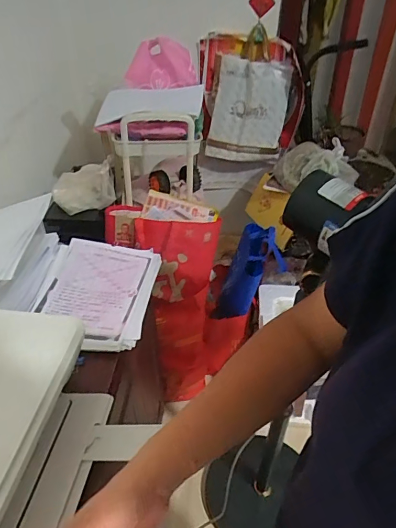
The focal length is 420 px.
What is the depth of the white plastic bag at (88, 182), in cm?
125.4
